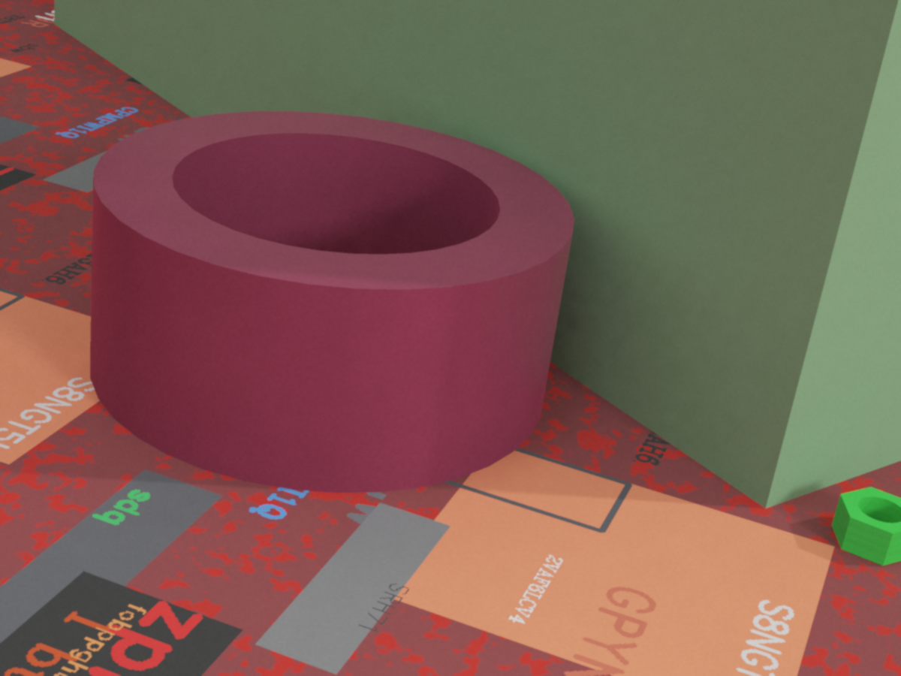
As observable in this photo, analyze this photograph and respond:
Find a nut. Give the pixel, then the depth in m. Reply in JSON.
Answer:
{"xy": [869, 525], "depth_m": 0.309}

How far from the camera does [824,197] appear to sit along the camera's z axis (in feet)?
0.977

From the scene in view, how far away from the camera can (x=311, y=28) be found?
0.444 metres

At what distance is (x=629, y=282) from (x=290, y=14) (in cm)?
16.4

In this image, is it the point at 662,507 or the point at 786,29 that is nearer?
the point at 786,29

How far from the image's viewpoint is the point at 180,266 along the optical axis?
0.294 m

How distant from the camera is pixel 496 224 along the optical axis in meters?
0.329

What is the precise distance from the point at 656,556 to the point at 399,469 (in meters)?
0.057

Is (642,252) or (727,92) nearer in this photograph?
(727,92)

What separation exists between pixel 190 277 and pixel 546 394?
0.105 m

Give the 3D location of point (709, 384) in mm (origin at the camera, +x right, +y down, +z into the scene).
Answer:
(60, 11, 333)

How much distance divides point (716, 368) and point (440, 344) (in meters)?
0.070

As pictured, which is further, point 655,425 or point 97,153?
point 97,153

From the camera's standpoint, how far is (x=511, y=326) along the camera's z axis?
1.023 ft

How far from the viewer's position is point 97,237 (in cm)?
32.0

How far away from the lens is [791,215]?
1.002ft

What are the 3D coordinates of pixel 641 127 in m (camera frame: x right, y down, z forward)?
(0.044, -0.049, 0.337)

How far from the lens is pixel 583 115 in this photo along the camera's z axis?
1.155 ft
